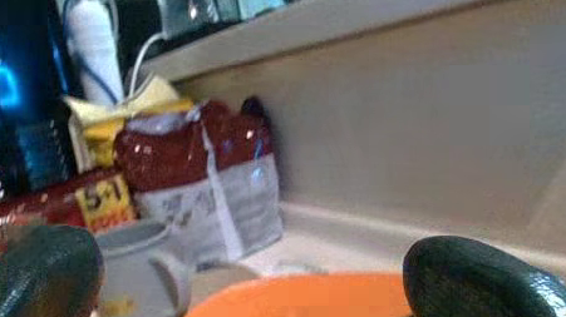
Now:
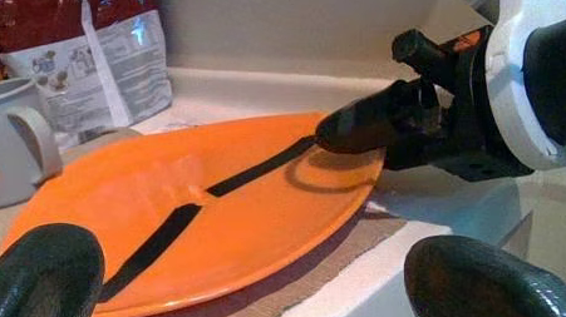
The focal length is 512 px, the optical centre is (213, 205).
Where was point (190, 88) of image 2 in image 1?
[298, 223]
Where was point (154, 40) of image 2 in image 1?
[269, 182]
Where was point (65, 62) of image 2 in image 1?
[191, 202]
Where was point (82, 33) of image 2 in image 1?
[206, 177]
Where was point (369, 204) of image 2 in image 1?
out of view
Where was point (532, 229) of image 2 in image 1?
out of view
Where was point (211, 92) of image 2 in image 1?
[320, 230]
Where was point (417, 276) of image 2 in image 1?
on the gripper
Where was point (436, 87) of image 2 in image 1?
hidden
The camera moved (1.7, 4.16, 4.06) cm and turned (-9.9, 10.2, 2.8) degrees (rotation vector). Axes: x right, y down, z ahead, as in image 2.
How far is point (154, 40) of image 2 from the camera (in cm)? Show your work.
In image 1: (269, 182)
Lens distortion: small
With the camera's turn undone = (269, 182) rotated by (9.9, -10.2, -2.8) degrees = (174, 91)
Parallax in y = 91 - 40 = 51 px
Pixels from centre = 91 - 205 = -114 px
Depth = (focal length × move down - pixels from centre × move ahead) / parallax = (512 × 4.16 - (-114) × 4.06) / 51 = (2129.92 - (-462.84)) / 51 = 2592.76 / 51 = 50.8 cm
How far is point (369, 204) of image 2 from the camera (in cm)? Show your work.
In image 1: out of view, so can't triangulate
Depth ≈ 26.8 cm
